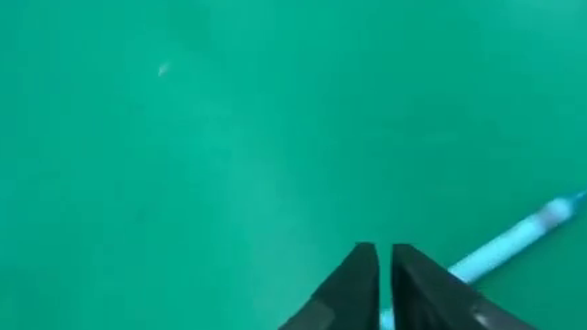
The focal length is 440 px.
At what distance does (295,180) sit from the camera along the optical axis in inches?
7.62

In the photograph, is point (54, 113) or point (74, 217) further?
point (54, 113)

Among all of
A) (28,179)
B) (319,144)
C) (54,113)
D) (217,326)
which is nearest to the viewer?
(217,326)

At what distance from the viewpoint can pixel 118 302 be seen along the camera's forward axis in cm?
19.4

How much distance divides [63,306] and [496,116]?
0.208m

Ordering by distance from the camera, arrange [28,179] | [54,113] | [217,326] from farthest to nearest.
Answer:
[54,113] → [28,179] → [217,326]

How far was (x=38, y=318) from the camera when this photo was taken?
20.5 cm

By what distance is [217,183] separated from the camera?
20.8 centimetres

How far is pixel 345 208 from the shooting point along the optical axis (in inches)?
6.99

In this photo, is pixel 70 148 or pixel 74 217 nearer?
pixel 74 217

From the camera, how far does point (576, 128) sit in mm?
160

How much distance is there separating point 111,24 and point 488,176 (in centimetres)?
25.8

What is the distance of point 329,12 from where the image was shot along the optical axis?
0.242 meters

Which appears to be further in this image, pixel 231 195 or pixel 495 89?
pixel 231 195

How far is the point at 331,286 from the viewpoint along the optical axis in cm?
7.9

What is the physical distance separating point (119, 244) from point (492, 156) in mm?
171

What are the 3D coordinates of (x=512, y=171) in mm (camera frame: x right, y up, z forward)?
(85, -2, 160)

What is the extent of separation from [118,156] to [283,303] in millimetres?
128

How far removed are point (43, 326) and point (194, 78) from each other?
0.142 meters

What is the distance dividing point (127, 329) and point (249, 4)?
188 mm

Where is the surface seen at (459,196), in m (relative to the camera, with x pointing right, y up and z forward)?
(0.064, -0.012, 0.163)

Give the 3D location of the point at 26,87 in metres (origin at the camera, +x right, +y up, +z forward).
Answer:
(-0.168, 0.048, 0.297)

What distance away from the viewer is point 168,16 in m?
0.288
